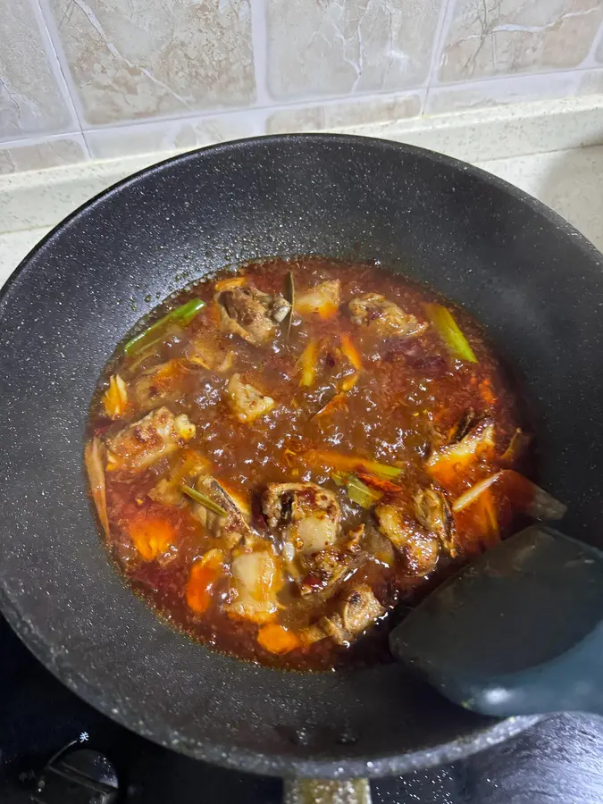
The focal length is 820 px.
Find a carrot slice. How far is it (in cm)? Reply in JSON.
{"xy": [204, 580], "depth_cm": 37.6}
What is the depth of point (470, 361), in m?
0.438
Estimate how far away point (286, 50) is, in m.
0.442
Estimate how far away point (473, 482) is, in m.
0.407
